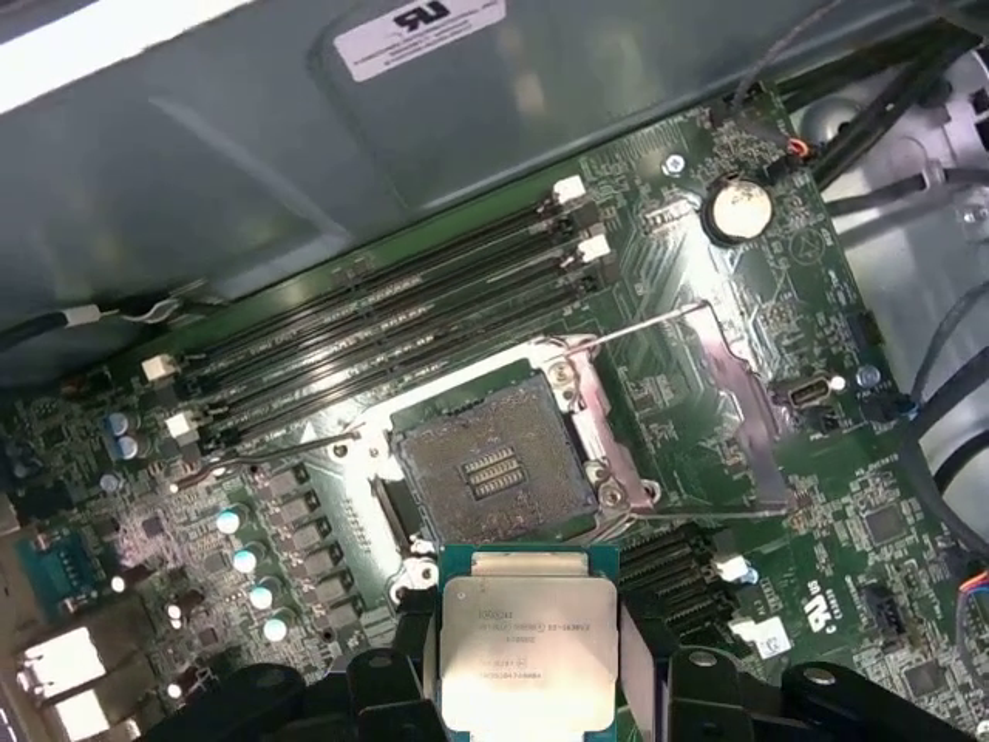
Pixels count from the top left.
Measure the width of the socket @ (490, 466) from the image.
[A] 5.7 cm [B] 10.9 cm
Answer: [A] 5.7 cm
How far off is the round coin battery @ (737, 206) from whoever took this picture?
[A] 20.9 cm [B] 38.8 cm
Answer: [A] 20.9 cm
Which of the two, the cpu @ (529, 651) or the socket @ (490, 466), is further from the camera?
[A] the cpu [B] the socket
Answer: [B] the socket
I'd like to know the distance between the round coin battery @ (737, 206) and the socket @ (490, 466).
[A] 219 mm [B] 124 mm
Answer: [B] 124 mm
